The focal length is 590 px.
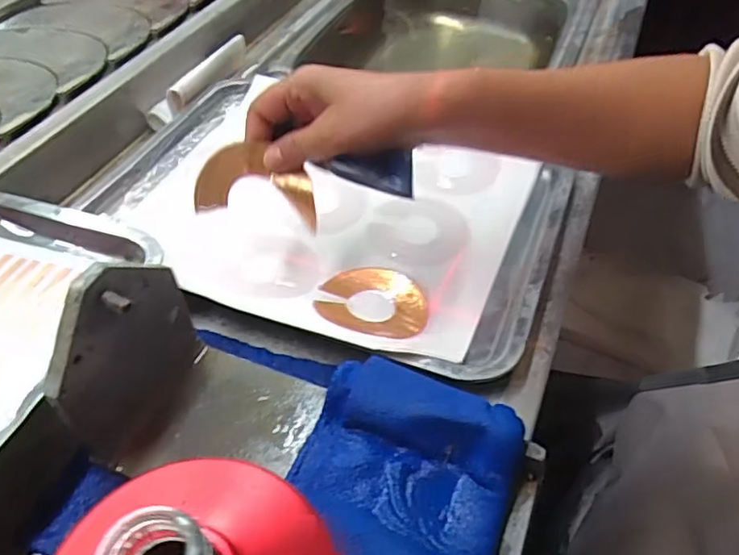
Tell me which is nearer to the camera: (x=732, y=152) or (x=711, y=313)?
(x=732, y=152)

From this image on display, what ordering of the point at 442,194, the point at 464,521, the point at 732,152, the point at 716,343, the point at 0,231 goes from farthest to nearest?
the point at 716,343 → the point at 442,194 → the point at 0,231 → the point at 732,152 → the point at 464,521

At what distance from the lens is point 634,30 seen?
765 mm

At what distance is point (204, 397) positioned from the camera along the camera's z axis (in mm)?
383

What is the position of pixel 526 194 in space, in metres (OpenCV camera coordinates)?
(0.139, -0.073, 0.527)

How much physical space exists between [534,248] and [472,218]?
6.8cm

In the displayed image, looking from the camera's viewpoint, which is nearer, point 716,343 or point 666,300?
point 716,343

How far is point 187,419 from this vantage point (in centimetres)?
37.3

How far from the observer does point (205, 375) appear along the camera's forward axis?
392 millimetres

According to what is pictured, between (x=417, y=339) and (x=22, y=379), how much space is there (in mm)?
253

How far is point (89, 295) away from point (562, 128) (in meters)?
0.31

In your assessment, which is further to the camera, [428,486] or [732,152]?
[732,152]

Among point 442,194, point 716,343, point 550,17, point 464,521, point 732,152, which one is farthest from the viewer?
point 716,343

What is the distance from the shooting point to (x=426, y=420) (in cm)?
33.6

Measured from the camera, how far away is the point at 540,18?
35.16 inches

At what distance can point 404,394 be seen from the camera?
0.34m

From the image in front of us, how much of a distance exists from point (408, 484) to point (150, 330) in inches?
6.81

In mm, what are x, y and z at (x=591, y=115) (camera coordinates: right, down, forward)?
(149, -109, 400)

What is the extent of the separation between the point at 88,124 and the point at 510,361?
0.48 meters

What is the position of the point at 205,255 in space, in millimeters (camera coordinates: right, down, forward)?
(-129, -17, 464)

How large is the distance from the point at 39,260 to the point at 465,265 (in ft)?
1.05

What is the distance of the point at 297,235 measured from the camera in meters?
0.49

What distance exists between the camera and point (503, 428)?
1.092 ft
